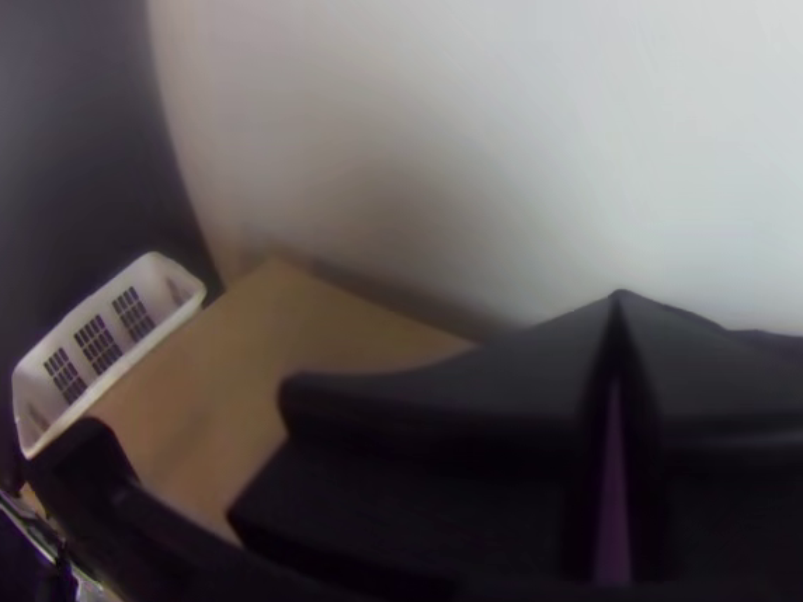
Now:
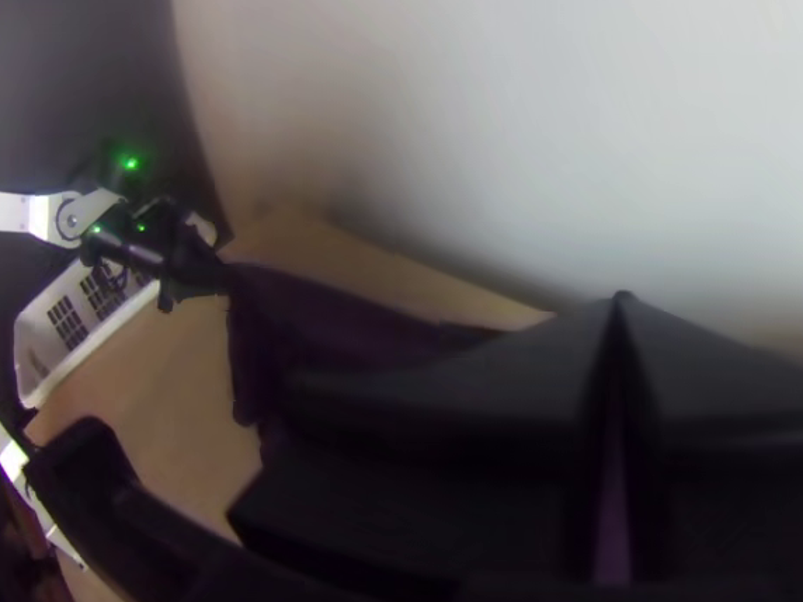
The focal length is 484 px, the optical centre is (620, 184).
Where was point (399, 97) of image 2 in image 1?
[382, 148]
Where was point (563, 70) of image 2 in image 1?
[541, 116]
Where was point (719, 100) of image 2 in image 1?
[696, 136]
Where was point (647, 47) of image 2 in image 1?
[622, 88]
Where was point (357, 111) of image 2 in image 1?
[342, 162]
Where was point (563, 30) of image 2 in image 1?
[538, 76]
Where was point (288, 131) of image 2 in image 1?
[276, 183]
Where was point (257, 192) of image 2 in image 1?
[245, 243]
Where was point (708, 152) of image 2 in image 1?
[689, 188]
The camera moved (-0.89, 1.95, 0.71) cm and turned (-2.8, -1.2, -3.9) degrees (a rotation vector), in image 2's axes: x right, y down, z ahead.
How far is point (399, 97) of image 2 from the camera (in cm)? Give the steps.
In image 1: (382, 148)
Lens distortion: too large to triangulate
Depth ~ 66.8 cm
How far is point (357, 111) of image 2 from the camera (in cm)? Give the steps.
In image 1: (342, 162)
Lens distortion: too large to triangulate
Depth ~ 71.7 cm
